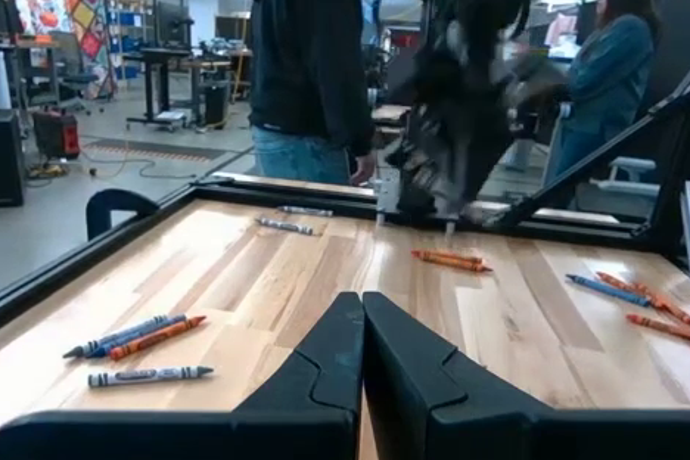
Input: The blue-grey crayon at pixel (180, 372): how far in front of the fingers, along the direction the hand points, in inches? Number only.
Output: 8.6
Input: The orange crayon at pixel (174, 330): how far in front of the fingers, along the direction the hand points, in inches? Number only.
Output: 10.9
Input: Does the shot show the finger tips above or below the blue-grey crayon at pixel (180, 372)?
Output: above
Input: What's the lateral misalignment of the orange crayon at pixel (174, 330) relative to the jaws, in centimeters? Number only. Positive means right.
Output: -14.2
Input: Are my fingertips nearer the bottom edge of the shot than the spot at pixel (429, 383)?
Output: no
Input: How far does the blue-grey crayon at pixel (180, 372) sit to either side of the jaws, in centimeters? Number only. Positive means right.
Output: -12.1
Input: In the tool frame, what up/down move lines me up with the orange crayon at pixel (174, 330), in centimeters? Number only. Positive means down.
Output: 17.3
